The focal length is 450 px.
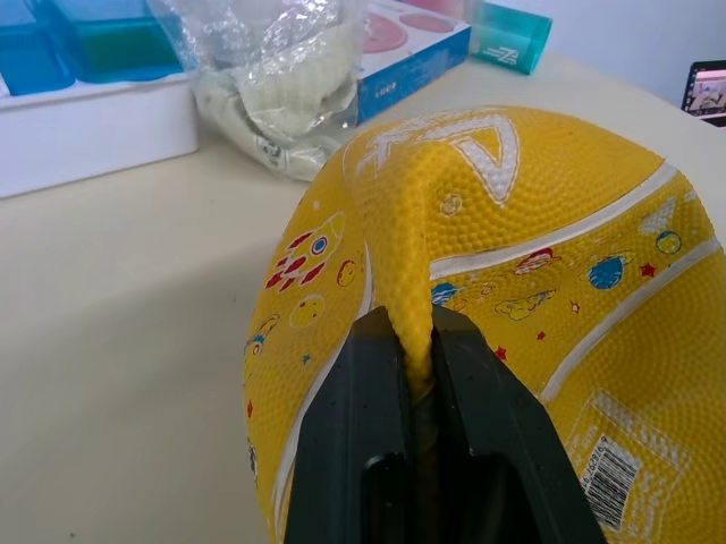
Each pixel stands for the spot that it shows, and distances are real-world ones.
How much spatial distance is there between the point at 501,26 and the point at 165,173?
0.436 metres

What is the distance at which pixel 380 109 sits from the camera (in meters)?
0.420

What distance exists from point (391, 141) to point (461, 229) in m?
0.025

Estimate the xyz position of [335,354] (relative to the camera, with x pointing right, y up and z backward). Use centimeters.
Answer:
(-0.7, -1.8, -10.1)

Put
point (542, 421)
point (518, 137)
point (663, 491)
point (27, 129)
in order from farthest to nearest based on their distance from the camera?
point (27, 129) > point (663, 491) > point (518, 137) > point (542, 421)

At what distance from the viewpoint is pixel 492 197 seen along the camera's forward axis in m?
0.100

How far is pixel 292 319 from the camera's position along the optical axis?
12.8 cm

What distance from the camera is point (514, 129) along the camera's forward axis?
10.5 cm

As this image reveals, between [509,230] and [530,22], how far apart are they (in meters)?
0.536

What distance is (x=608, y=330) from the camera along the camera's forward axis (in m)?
0.151

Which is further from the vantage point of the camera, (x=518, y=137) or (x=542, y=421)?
(x=518, y=137)

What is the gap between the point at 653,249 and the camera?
0.146 m

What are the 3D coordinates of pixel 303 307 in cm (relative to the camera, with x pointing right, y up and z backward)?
(-1.7, -1.0, -12.5)

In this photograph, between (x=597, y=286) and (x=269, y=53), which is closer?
(x=597, y=286)

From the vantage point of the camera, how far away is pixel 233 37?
295mm

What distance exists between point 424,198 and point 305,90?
262mm

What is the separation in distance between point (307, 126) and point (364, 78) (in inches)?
3.47

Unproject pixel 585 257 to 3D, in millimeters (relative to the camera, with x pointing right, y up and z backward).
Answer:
(66, 4, -133)

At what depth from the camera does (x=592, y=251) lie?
0.132m

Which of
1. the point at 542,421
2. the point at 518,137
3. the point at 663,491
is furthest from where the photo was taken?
the point at 663,491

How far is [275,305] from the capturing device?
14.0 cm

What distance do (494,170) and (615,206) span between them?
0.051 metres

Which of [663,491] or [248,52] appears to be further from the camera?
[248,52]
